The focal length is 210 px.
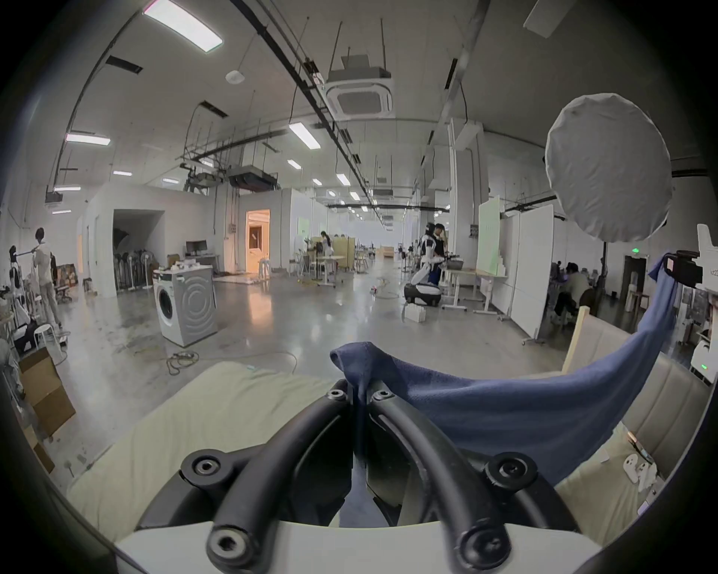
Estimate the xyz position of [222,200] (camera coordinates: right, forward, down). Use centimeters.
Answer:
(-463.9, 588.9, -296.5)

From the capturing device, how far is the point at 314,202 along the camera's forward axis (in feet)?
23.809

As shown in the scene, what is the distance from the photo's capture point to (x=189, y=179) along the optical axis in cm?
487.2

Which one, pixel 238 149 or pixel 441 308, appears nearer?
pixel 441 308

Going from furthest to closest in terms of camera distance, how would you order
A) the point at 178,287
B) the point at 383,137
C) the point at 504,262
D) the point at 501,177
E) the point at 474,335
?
the point at 383,137
the point at 501,177
the point at 504,262
the point at 474,335
the point at 178,287

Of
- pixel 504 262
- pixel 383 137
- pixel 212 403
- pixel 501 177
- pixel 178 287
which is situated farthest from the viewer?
pixel 383 137

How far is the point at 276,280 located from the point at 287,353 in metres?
4.210

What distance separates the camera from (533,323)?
2183 millimetres

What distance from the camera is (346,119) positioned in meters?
2.782

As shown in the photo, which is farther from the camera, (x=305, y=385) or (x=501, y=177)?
(x=501, y=177)

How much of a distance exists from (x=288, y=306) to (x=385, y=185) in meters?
6.100

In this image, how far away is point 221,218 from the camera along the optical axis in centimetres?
600.1

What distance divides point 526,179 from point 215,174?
1019.6cm

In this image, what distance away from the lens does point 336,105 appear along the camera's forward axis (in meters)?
2.403

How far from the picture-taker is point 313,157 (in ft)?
21.462

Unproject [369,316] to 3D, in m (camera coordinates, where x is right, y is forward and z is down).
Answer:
(0.155, 3.294, 0.448)

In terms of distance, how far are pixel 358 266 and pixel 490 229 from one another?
4.459m

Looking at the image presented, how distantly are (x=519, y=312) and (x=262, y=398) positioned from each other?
3.379m

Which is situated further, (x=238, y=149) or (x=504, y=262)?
(x=238, y=149)

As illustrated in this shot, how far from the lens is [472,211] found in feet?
16.612

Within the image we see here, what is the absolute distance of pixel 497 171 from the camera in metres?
4.978

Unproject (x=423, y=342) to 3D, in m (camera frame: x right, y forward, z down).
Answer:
(0.764, 2.398, 0.642)

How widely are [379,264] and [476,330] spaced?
479.2 cm
